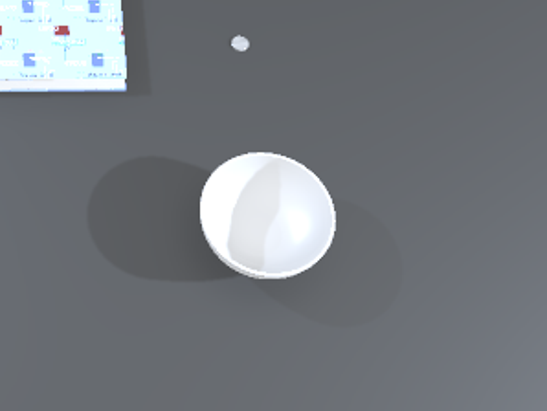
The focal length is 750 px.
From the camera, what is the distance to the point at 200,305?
697mm

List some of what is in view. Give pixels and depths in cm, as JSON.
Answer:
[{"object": "book", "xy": [44, 0], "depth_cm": 78.5}]

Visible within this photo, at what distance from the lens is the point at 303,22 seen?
88.0cm

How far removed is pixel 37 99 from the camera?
75.4cm

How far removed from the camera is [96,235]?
0.70 meters

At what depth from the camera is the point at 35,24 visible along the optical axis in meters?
0.77
